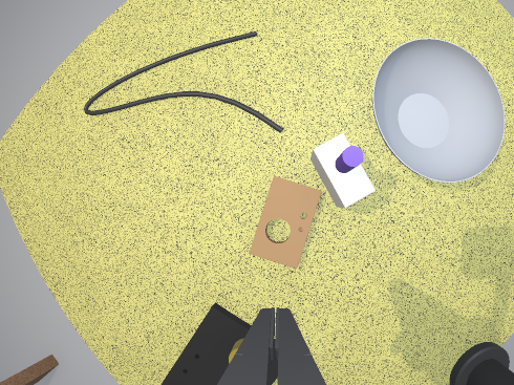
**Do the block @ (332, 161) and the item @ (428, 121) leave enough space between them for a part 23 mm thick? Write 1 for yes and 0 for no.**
1

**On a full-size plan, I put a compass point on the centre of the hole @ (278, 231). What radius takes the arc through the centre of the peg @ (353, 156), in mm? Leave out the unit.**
91

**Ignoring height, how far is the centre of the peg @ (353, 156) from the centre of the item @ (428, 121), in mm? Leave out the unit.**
126

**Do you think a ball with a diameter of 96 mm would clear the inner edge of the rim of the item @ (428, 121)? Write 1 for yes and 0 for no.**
1

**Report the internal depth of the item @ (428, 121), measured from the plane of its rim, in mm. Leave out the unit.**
59

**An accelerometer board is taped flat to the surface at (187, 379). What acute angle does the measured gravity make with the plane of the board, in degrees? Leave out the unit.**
89

